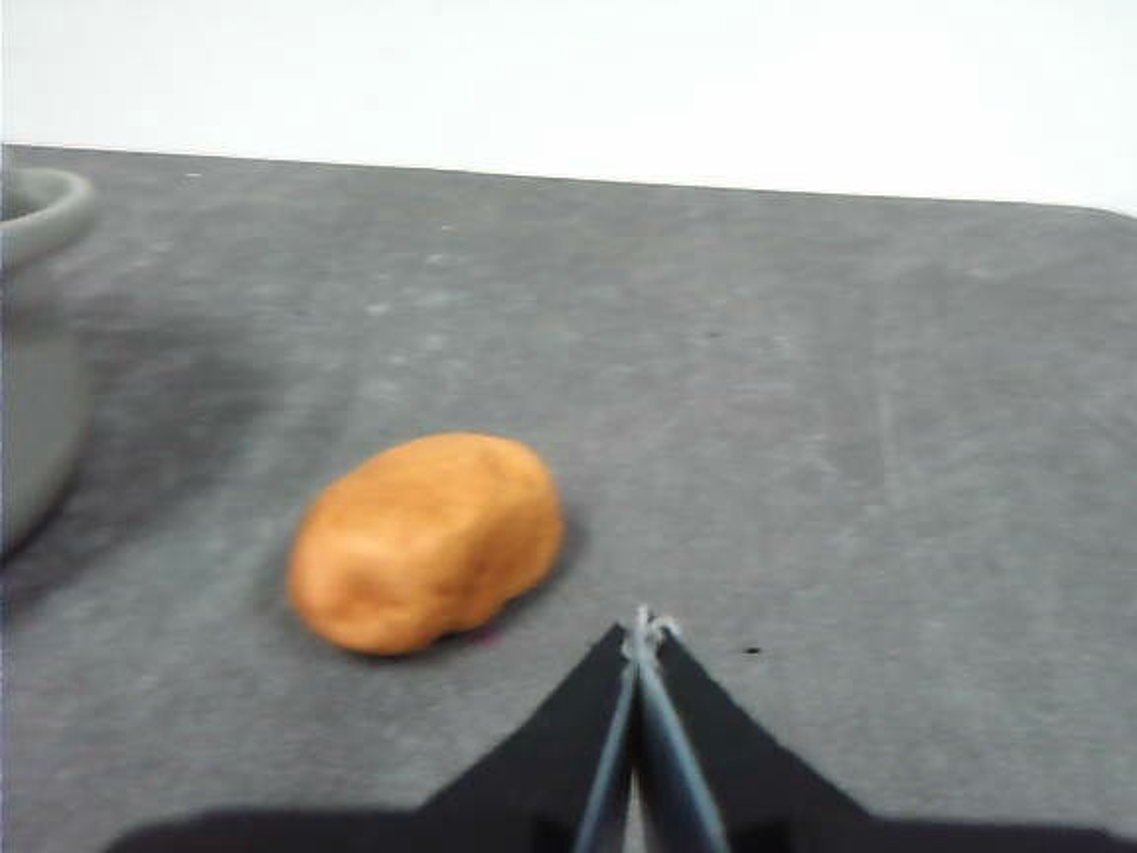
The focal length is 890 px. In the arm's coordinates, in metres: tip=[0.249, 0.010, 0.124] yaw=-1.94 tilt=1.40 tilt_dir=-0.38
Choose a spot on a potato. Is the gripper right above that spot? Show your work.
Potato: pixel (429, 540)
Spot straight below the gripper: below the picture
Error right in the picture ~ -0.058 m
Error up in the picture ~ 0.109 m
Picture right, in the arm's axes = (cos(yaw), sin(yaw)) = (cos(-1.94), sin(-1.94)) = (-0.361, -0.933)
Picture up, in the arm's axes = (-sin(yaw), cos(yaw)) = (0.933, -0.361)
Move = error right * picture right + error up * picture up = -0.058 * (-0.361, -0.933) + 0.109 * (0.933, -0.361) = (0.123, 0.015) m
Target = tip + move = (0.249, 0.010) + (0.123, 0.015) = (0.372, 0.025) m
Length of the move = sqrt(0.123**2 + 0.015**2) = 0.124 m
Lined up (within 0.02 m)? 0.124 >= 0.02, so no
